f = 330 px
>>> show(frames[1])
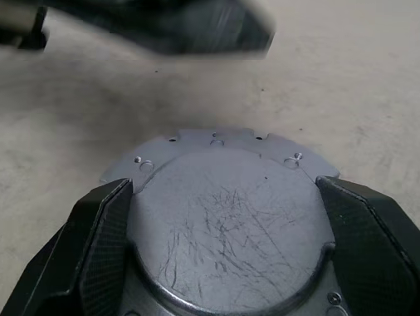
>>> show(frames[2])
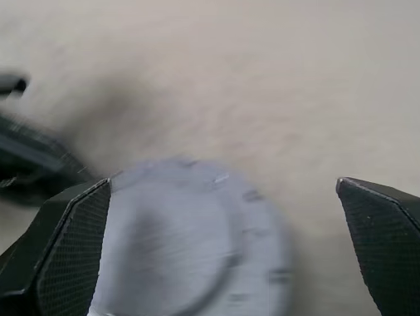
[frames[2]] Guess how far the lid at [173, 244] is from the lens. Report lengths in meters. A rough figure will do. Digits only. 0.11
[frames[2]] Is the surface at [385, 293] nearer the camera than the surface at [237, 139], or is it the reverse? surface at [385, 293]
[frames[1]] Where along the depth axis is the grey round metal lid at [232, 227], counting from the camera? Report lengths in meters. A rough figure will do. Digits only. 0.10
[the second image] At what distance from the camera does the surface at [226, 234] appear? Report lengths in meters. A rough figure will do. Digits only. 0.12
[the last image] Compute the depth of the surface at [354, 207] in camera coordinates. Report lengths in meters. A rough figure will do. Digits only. 0.09
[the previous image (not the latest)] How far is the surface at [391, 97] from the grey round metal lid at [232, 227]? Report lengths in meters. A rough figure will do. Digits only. 0.15
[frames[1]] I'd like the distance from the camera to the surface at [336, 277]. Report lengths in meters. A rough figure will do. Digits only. 0.09
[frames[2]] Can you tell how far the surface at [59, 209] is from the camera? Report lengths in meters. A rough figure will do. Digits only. 0.07
